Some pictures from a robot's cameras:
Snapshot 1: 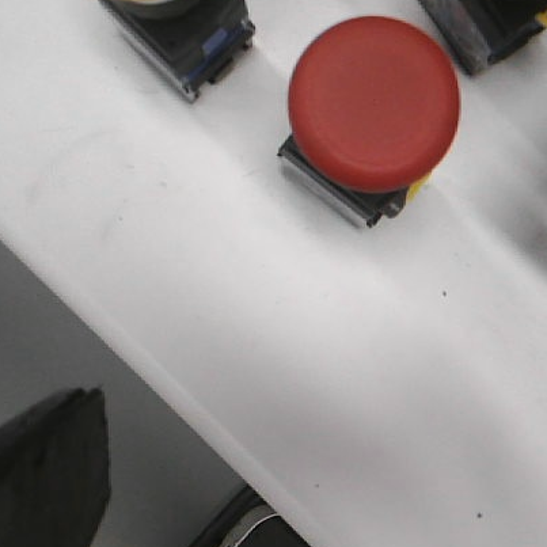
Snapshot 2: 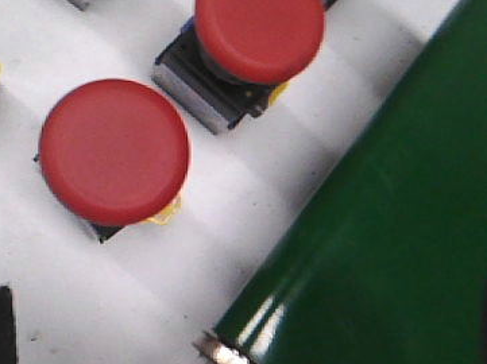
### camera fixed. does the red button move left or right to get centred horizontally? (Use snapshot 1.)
left

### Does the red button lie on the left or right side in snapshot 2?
left

